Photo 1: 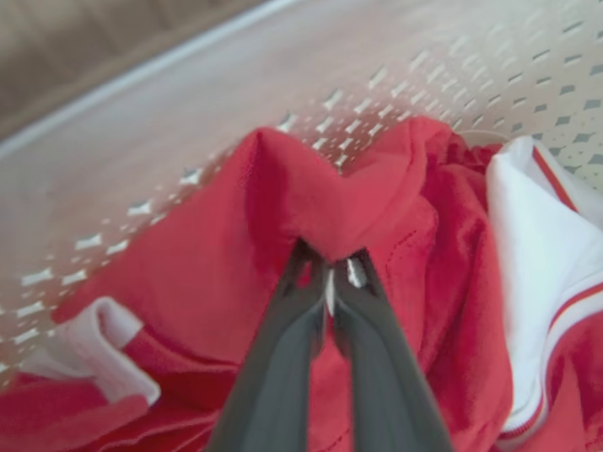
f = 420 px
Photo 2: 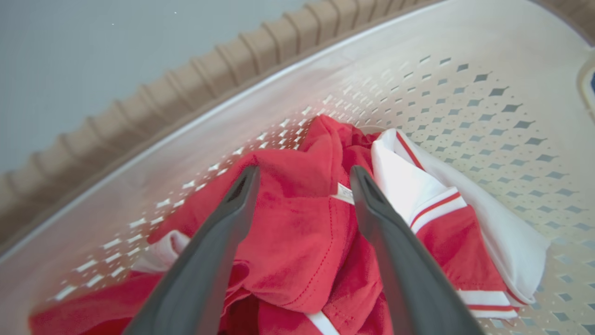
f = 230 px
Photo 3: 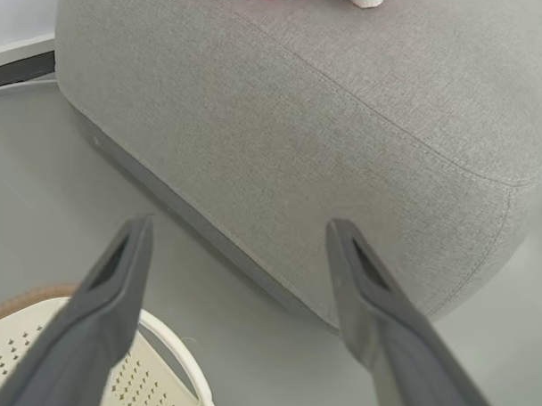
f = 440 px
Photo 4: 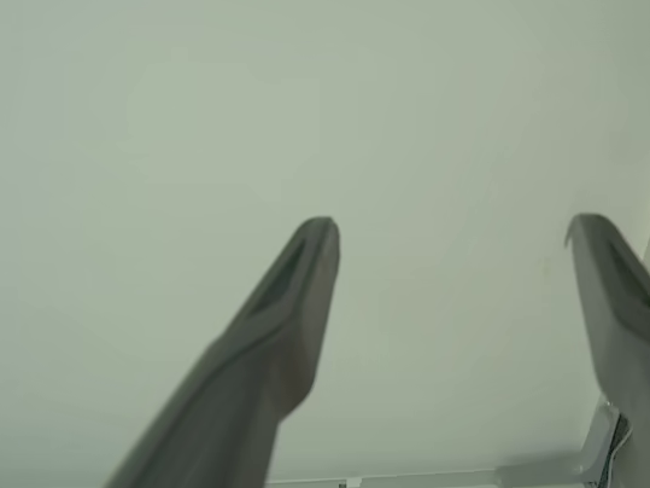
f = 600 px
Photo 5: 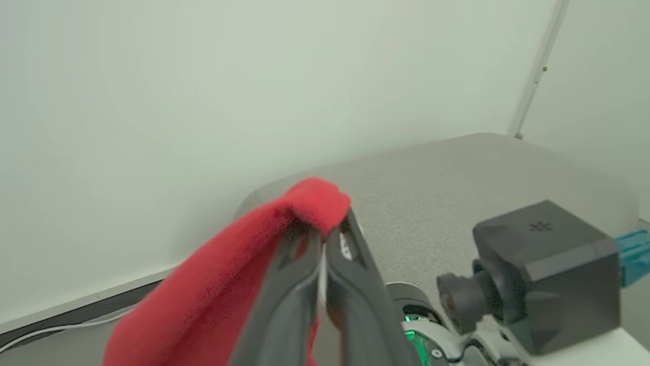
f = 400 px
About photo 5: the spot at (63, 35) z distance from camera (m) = 0.523
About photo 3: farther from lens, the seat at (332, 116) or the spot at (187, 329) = spot at (187, 329)
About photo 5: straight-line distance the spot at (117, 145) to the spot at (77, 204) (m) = 0.117
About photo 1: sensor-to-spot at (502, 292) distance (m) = 0.121
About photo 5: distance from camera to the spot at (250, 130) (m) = 0.830
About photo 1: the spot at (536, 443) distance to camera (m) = 0.114
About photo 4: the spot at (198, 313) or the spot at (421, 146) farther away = spot at (198, 313)
